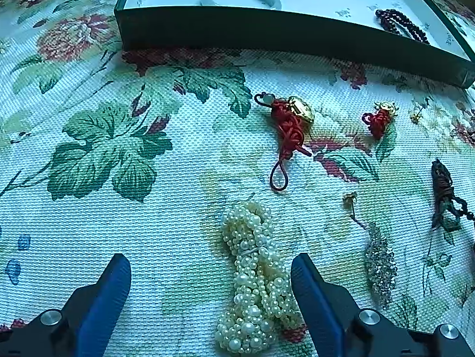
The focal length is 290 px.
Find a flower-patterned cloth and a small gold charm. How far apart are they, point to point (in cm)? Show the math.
Flower-patterned cloth: pixel (19, 149), depth: about 15.2 cm
Small gold charm: pixel (300, 108), depth: about 16.1 cm
Difference in the image plane: about 17.1 cm
Depth difference = 16.1 - 15.2 = 0.9 cm
Straight-line distance = sqrt(difference in the image plane^2 + depth difference^2) = sqrt(17.1^2 + 0.9^2) = 17.1 cm
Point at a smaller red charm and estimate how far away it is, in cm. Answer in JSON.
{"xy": [377, 121], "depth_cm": 15.5}
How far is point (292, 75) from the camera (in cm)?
18.4
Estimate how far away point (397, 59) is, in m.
0.187
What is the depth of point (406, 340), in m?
0.063
